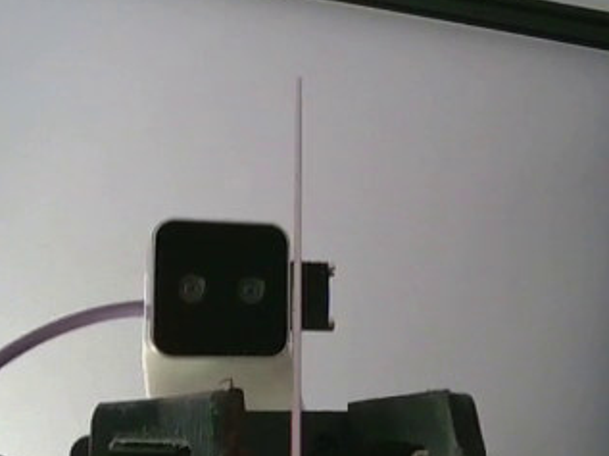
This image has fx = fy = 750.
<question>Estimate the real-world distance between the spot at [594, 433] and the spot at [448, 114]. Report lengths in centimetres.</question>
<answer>My estimate is 35.8 centimeters.</answer>
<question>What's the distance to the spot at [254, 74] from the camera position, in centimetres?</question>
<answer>About 81.2 centimeters from the camera.</answer>
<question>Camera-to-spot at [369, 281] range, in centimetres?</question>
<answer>Depth: 76.3 centimeters.</answer>
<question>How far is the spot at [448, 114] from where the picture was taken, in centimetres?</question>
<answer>It's 81.2 centimeters away.</answer>
